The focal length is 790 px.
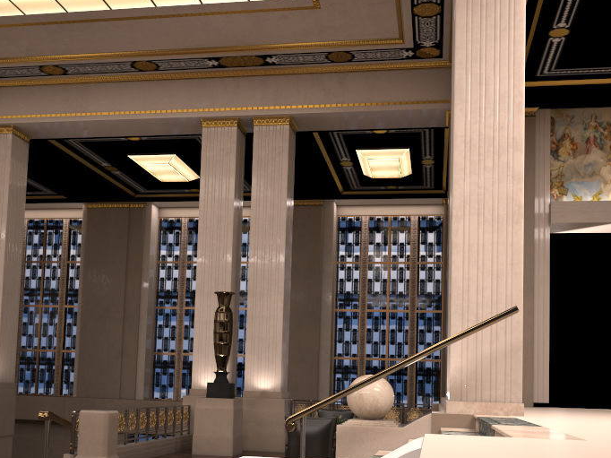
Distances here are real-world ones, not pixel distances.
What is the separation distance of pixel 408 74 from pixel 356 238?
310 inches

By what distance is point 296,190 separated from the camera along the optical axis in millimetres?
21053

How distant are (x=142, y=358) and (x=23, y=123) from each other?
8.24 meters

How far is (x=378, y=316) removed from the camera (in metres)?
21.8

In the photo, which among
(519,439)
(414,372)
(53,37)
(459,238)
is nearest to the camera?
(519,439)

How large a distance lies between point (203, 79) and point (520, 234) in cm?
929

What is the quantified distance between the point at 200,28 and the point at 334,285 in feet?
32.2

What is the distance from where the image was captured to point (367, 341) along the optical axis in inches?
853

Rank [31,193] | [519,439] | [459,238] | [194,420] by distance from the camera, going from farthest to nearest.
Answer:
[31,193], [194,420], [459,238], [519,439]

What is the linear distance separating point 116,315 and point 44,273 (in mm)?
3017

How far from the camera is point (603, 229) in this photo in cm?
1467

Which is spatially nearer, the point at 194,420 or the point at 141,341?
the point at 194,420

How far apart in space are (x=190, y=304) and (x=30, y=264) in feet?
17.1

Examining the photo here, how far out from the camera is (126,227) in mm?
22799

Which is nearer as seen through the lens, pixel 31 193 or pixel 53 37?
pixel 53 37

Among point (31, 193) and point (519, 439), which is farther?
point (31, 193)

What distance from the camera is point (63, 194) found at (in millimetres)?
22244

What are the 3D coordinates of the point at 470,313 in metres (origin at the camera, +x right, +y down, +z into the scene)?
(1.65, 0.84, 7.89)

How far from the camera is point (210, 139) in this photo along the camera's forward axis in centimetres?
1567

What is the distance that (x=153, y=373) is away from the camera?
22.5 m

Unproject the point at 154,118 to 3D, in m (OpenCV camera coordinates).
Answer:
(-2.97, -2.14, 15.80)

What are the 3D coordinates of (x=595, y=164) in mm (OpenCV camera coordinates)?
(5159, -1123, 14449)

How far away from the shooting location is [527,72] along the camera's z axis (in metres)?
13.6
